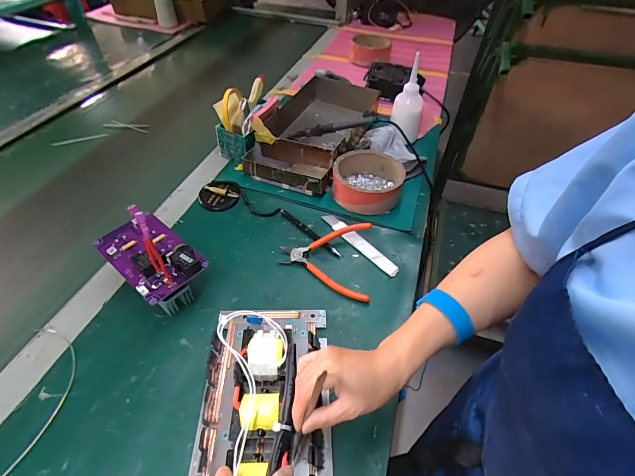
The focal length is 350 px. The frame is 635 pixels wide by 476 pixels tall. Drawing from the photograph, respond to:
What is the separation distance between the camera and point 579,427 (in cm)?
16.9

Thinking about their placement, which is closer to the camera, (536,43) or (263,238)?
(263,238)

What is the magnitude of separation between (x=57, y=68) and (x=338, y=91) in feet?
2.692

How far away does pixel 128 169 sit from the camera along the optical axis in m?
0.721

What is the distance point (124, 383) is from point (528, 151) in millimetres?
1304

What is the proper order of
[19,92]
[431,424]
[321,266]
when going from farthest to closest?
[19,92] > [431,424] > [321,266]

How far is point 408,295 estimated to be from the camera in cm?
50.3

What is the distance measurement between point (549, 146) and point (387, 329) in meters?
1.053

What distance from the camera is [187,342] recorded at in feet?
1.445

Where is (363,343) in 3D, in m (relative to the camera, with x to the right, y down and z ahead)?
(0.059, 0.134, 0.443)

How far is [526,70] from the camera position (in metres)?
0.951

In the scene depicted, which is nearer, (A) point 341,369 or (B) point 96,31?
(A) point 341,369

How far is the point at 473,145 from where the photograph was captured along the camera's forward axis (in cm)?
118.0

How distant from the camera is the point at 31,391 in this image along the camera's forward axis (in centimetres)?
39.2

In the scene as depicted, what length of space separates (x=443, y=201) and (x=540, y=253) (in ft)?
4.088

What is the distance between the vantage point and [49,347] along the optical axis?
0.422 metres

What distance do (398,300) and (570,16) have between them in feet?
3.028

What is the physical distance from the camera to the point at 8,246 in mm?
541

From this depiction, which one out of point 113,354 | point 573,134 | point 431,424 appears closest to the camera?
point 113,354

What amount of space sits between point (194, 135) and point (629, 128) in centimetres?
73.5

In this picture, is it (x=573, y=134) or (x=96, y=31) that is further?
(x=96, y=31)

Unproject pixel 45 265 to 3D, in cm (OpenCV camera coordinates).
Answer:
(-40.7, 4.1, 52.4)

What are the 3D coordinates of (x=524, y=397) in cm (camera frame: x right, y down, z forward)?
(12.5, 9.6, 21.2)
